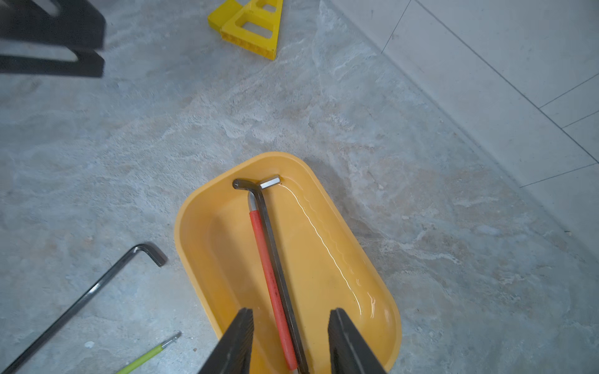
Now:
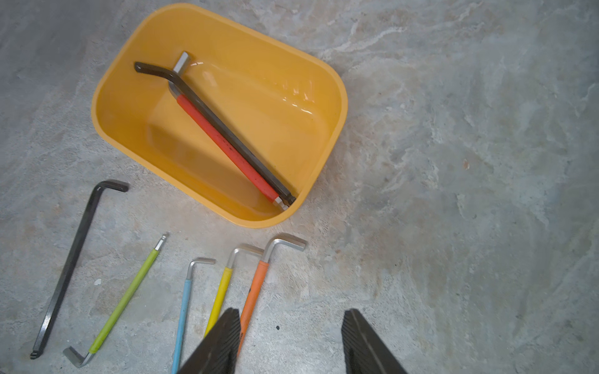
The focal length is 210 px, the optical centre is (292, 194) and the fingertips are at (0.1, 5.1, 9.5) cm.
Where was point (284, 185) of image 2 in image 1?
[306, 361]
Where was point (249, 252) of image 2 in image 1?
out of view
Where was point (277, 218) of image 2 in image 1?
out of view
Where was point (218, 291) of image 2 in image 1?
out of view
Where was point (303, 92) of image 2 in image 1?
[357, 277]
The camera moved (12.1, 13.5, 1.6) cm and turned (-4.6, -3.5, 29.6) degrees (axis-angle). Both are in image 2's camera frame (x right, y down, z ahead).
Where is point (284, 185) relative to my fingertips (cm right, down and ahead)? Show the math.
Same point in image 1: (306, 361)
Lens distortion: small, but non-square pixels can throw off triangulation
Depth by eye ≈ 24.6 cm
Right of the camera = (x − centre x) × depth ÷ focal length = (284 − 292) × 24.6 ÷ 210 = -0.9 cm
Down from the camera = (y − centre y) × depth ÷ focal length = (185 − 194) × 24.6 ÷ 210 = -1.1 cm
From the fingertips = (right, down, depth) − fingertips = (-0.9, -1.1, 24.6) − (0.1, 5.1, 9.5) = (-1.0, -6.2, 15.1) cm
Between the fingers? no
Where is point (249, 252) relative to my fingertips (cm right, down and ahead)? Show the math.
Same point in image 1: out of view, so can't triangulate
Depth by eye ≈ 23.4 cm
Right of the camera ≈ -4.8 cm
Down from the camera ≈ 5.9 cm
From the fingertips = (right, down, depth) − fingertips = (-4.8, 5.9, 23.4) − (0.1, 5.1, 9.5) = (-4.9, 0.8, 13.9) cm
Between the fingers? no
